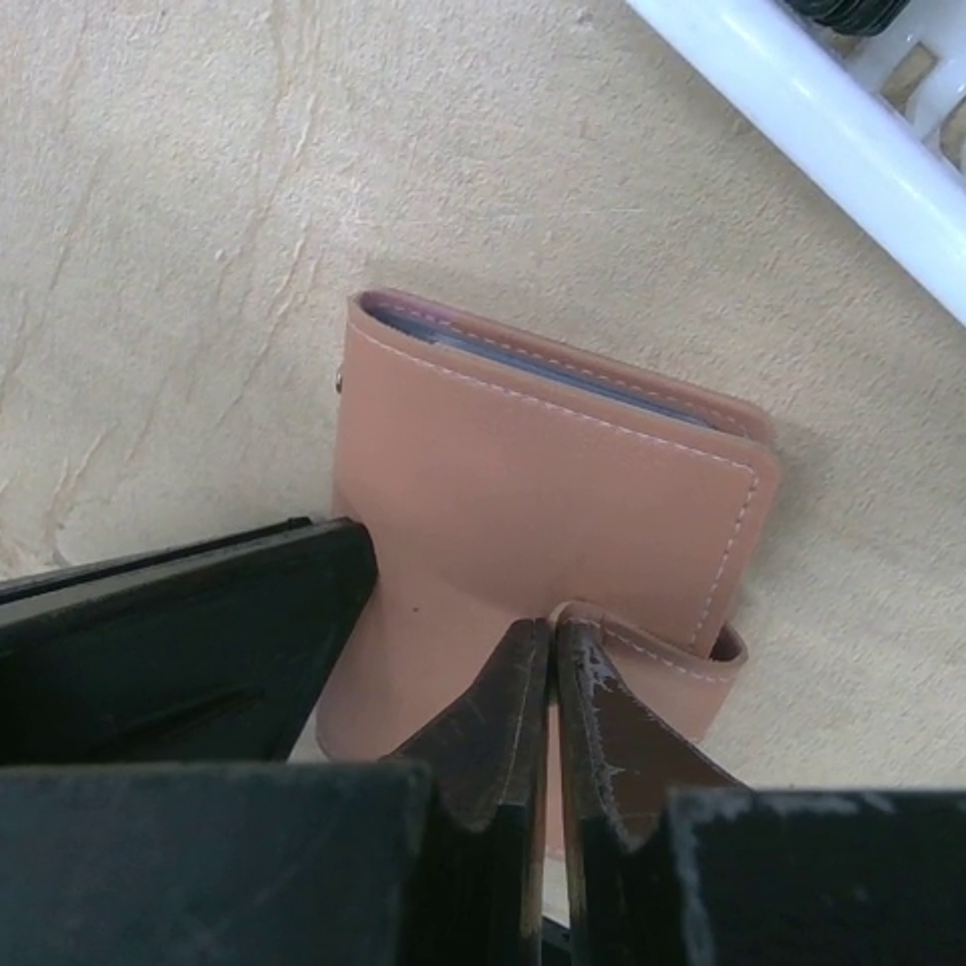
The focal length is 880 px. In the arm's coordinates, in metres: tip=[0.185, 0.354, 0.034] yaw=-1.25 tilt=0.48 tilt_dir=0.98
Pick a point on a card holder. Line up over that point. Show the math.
Card holder: pixel (554, 477)
Going straight down, the gripper lands at: (598, 574)
Gap right in the picture ≈ -0.003 m
Gap up in the picture ≈ 0.026 m
Picture right, in the arm's axes = (cos(yaw), sin(yaw)) = (cos(-1.25), sin(-1.25)) = (0.315, -0.949)
Picture up, in the arm's axes = (-sin(yaw), cos(yaw)) = (0.949, 0.315)
Move = gap right * picture right + gap up * picture up = -0.003 * (0.315, -0.949) + 0.026 * (0.949, 0.315) = (0.024, 0.011) m
New position = tip + move = (0.185, 0.354) + (0.024, 0.011) = (0.209, 0.365) m
Distance to move = sqrt(0.024^2 + 0.011^2) = 0.026 m
Lined up to begin with (within 0.02 m)? 0.026 >= 0.02, so no
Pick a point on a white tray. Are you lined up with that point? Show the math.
White tray: pixel (910, 180)
Going straight down, the gripper lands at: (598, 574)
Gap right in the picture ≈ 0.045 m
Gap up in the picture ≈ 0.078 m
Picture right, in the arm's axes = (cos(yaw), sin(yaw)) = (cos(-1.25), sin(-1.25)) = (0.315, -0.949)
Picture up, in the arm's axes = (-sin(yaw), cos(yaw)) = (0.949, 0.315)
Move = gap right * picture right + gap up * picture up = 0.045 * (0.315, -0.949) + 0.078 * (0.949, 0.315) = (0.088, -0.018) m
New position = tip + move = (0.185, 0.354) + (0.088, -0.018) = (0.273, 0.336) m
Distance to move = sqrt(0.088^2 + (-0.018)^2) = 0.090 m
Lined up (within 0.02 m)? 0.090 >= 0.02, so no
